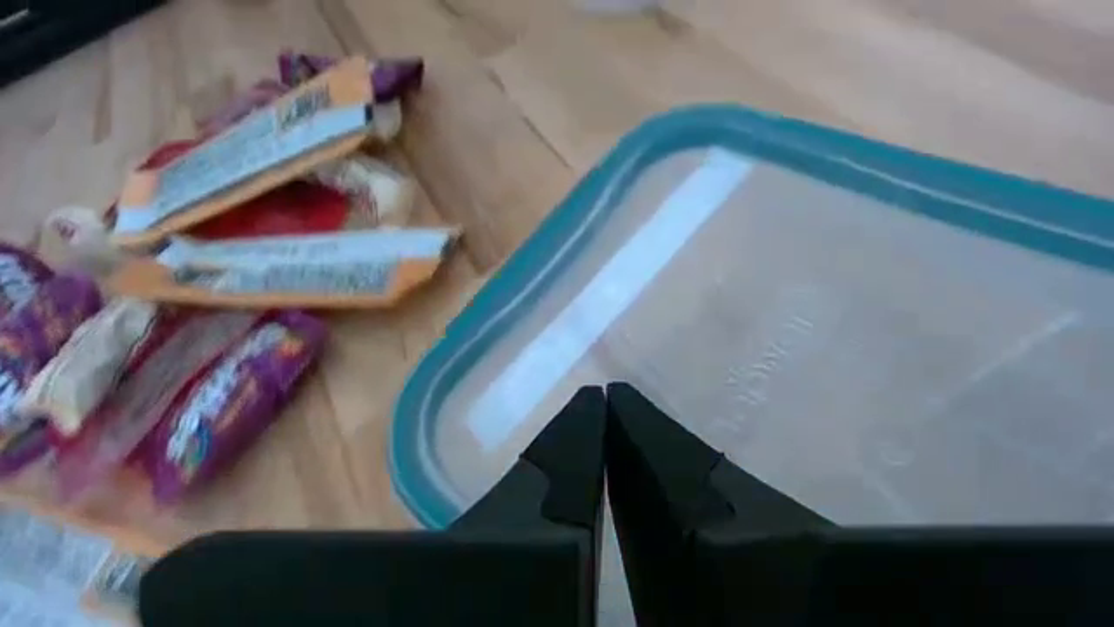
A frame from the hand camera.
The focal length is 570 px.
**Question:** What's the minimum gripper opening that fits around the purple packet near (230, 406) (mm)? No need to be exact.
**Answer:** Around 31mm across.

